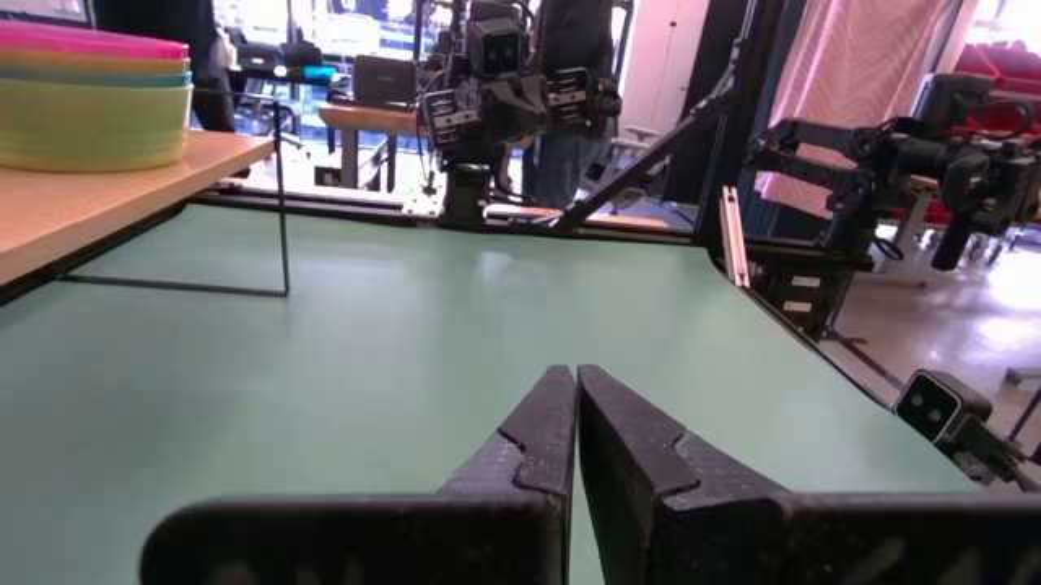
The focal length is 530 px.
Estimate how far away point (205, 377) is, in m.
0.368
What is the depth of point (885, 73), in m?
2.980
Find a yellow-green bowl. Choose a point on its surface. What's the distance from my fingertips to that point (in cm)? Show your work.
Where the fingertips would meet: at (573, 390), depth ≈ 11.0 cm
Yellow-green bowl: at (77, 129), depth ≈ 27.3 cm
Ahead = object depth − fingertip depth = 27.3 − 11.0 = 16.3 cm
Right of the fingertips ≈ -24.4 cm
Down from the fingertips ≈ -10.8 cm
Straight-line distance = √(ahead² + right² + down²) = √(16.3² + (-24.4)² + (-10.8)²) = 31.3 cm
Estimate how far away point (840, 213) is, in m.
0.836
